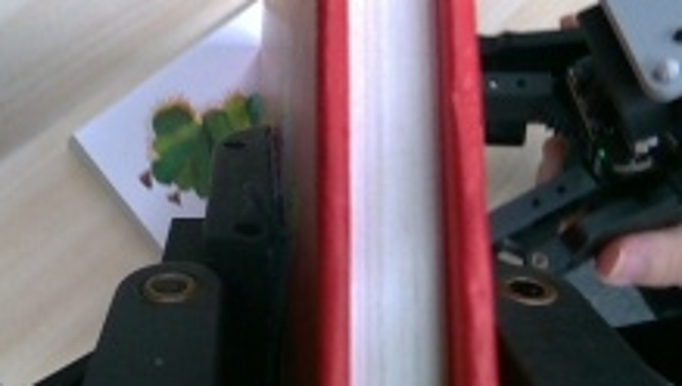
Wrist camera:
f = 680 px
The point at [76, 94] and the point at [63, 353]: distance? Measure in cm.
10.5
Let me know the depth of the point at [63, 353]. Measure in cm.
25.5
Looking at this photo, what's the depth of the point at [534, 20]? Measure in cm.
40.7
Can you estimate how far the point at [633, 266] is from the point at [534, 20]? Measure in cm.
20.6
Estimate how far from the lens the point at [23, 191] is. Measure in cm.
25.4
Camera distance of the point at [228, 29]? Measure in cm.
29.3
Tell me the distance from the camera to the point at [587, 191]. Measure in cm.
24.3
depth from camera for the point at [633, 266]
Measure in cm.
24.4
